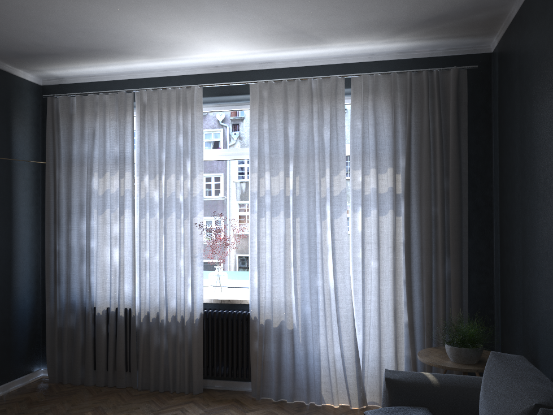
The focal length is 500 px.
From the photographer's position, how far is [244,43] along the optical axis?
4133 mm

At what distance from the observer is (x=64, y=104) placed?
15.9ft

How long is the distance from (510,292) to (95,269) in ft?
11.9

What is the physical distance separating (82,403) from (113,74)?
305 cm

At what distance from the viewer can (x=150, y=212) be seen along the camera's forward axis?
15.1ft

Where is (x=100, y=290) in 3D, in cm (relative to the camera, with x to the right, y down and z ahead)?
(-166, 78, 471)

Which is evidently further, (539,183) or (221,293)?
(221,293)

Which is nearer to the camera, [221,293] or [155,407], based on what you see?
[155,407]

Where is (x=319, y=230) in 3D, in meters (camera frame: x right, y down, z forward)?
(0.37, 0.20, 4.27)

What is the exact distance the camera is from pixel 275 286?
432cm

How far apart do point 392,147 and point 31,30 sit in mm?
2968

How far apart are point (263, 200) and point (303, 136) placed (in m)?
0.65

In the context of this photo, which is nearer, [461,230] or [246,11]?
[246,11]

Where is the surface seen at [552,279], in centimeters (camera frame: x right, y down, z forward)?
(150, 39, 270)

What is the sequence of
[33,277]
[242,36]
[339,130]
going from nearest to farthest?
[242,36] → [339,130] → [33,277]

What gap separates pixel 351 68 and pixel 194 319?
264 centimetres

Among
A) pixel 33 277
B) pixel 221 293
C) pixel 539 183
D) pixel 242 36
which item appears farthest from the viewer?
pixel 33 277

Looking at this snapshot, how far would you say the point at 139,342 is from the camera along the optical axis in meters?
4.57

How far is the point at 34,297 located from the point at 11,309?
1.06ft

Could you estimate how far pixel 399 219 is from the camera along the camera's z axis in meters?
4.11

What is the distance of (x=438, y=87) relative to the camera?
161 inches

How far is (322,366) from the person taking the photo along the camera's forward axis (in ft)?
13.8

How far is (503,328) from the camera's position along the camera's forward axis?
3.86 m
